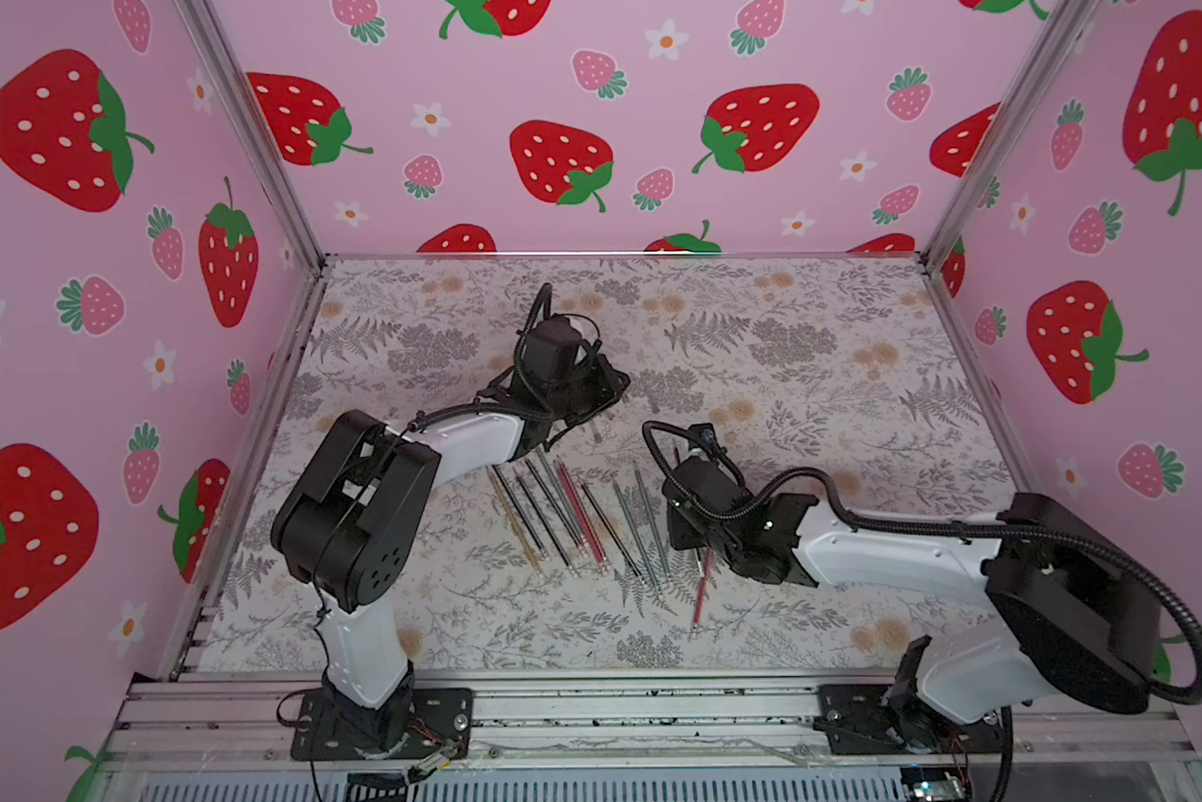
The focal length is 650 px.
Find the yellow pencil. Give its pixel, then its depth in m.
(498, 485), 0.947 m
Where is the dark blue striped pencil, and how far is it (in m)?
(517, 475), 0.962 m
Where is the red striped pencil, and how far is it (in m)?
(597, 544), 0.889 m
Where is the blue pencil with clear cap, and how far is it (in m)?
(573, 522), 0.912 m
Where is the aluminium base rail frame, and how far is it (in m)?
(186, 742), 0.752 m
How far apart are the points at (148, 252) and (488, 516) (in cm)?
55.8
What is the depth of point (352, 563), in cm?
48.4
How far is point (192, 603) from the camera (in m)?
0.886
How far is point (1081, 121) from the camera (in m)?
0.913
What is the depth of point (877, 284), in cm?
120.3
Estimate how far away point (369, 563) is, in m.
0.481
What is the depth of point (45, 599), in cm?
65.4
